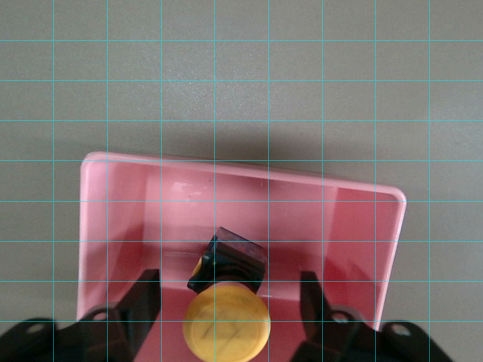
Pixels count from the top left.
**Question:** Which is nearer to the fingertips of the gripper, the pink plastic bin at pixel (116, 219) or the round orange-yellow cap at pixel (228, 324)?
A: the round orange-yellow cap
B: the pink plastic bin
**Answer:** A

